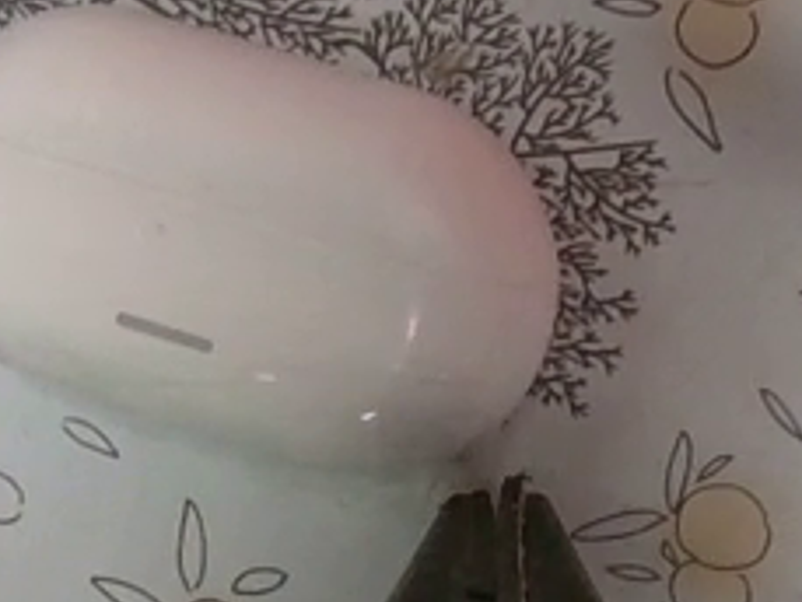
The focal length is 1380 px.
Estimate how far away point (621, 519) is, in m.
0.151
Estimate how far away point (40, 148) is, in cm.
13.1
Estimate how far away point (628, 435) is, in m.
0.149
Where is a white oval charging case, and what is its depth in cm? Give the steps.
Position in the image: (274, 250)
Edges: (181, 429), (285, 55)
Span in pixels = sqrt((285 - 181)**2 + (429 - 55)**2) = 388 px
Actual span ~ 3.8 cm
Depth = focal length * actual span / span in pixels = 1380 * 3.8 / 388 = 13.5 cm
